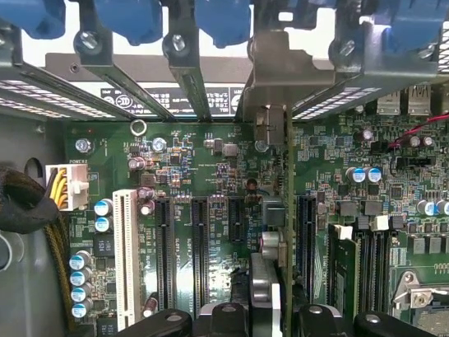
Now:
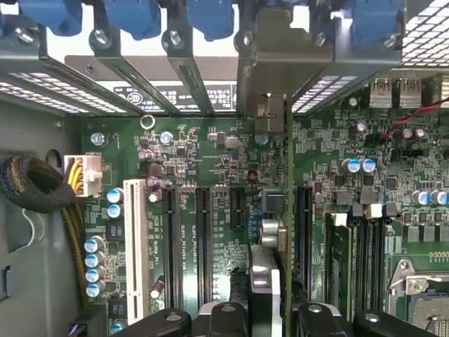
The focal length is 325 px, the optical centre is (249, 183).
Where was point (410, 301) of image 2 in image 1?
[415, 314]
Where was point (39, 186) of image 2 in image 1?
[17, 203]
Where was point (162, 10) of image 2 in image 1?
[163, 9]
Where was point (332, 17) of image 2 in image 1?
[361, 22]
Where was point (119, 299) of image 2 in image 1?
[108, 318]
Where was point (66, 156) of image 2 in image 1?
[48, 167]
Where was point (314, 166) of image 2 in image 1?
[317, 174]
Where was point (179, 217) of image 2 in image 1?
[173, 230]
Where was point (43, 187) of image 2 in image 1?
[22, 203]
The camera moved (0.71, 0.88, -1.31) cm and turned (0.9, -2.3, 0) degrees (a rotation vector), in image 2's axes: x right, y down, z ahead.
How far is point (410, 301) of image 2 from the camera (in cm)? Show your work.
In image 1: (415, 314)
Lens distortion: small
With the camera's turn undone = (415, 314) rotated by (-0.9, 2.3, 0) degrees = (433, 323)
Shift in x = 433 - 410 = 23 px
Pixels from centre = 433 - 249 = 184 px
Depth = (focal length * move right - pixels from centre * move ahead) / shift = (325 * 0.71 - 184 * (-1.31)) / 23 = (230.75 - (-241.04)) / 23 = 471.79 / 23 = 20.5 cm
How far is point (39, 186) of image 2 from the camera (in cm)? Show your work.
In image 1: (17, 203)
Lens distortion: small
With the camera's turn undone = (17, 203) rotated by (-0.9, 2.3, 0) degrees = (36, 208)
Shift in y = 208 - 186 = 22 px
Pixels from centre = 208 - 183 = 25 px
Depth = (focal length * move down - pixels from centre * move ahead) / shift = (325 * 0.88 - 25 * (-1.31)) / 22 = (286 - (-32.75)) / 22 = 318.75 / 22 = 14.5 cm
